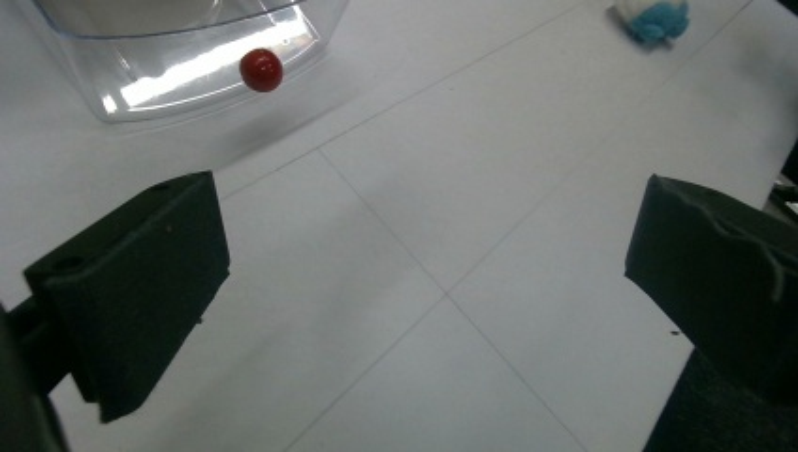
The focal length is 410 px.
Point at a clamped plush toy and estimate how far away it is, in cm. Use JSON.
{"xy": [655, 19], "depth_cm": 31.2}
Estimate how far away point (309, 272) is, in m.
0.170
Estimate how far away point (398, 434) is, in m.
0.153
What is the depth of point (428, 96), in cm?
23.4
